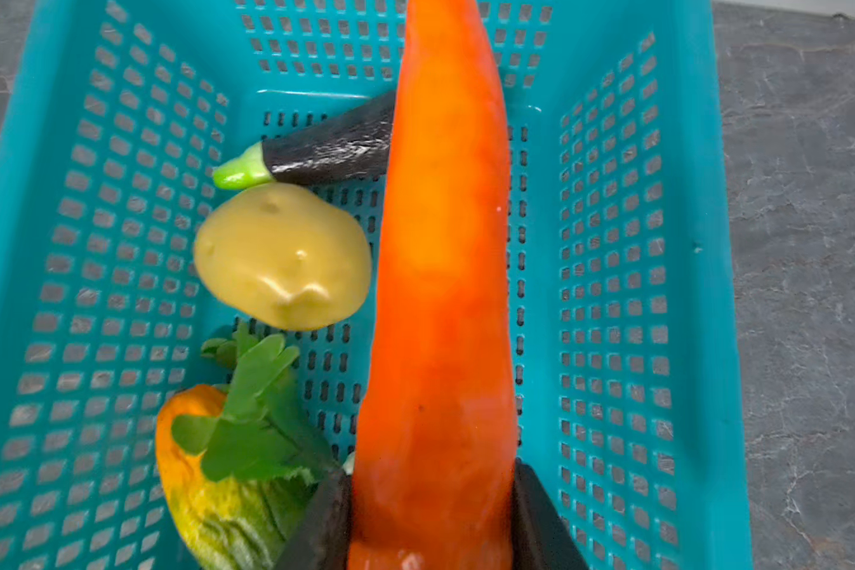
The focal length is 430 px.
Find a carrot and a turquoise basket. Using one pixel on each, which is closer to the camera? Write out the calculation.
Carrot: pixel (429, 562), depth ≈ 7.3 cm
Turquoise basket: pixel (218, 27), depth ≈ 23.0 cm
Compare the depths: 7.3 < 23.0
Closer to the camera: carrot
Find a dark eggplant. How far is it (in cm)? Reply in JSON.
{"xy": [340, 149], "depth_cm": 23.5}
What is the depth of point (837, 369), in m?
0.243
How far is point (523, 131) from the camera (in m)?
0.271
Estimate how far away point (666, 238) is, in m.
0.163
